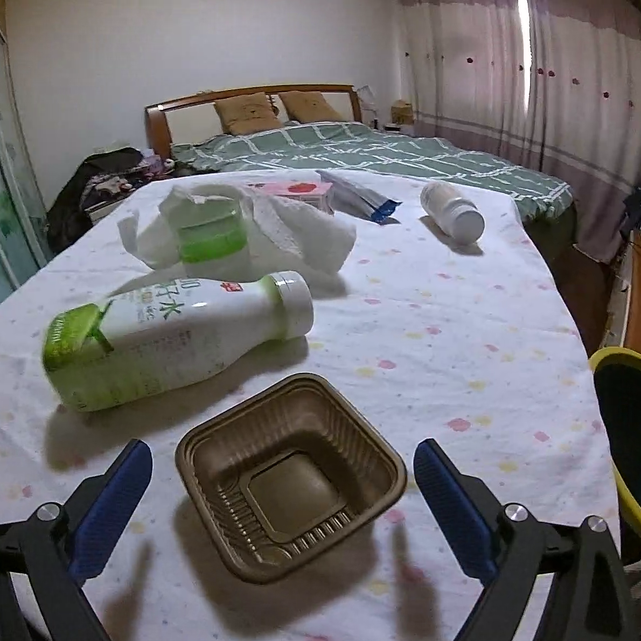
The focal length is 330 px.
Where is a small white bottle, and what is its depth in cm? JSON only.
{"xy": [148, 341], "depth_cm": 15.0}
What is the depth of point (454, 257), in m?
0.266
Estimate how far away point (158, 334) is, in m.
0.150
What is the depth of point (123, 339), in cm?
14.5
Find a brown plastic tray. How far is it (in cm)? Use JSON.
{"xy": [286, 472], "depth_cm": 13.8}
